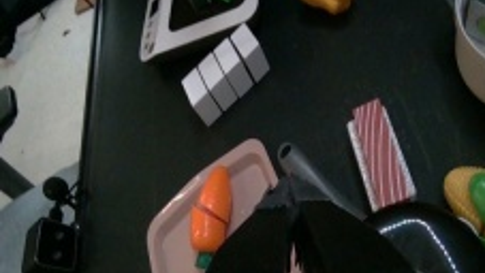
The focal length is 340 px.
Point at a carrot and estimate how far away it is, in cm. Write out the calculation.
Position in the image: (210, 212)
Edges: (191, 211), (231, 211)
Size in pixels = 231 - 191 = 40 px
Physical size: about 4.0 cm
Depth = focal length * physical size / size in pixels = 340 * 4.0 / 40 = 34.0 cm
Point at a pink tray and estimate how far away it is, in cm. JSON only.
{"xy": [176, 265], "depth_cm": 35.9}
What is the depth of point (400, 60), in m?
0.354
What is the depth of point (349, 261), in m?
0.081
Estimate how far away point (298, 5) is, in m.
0.444
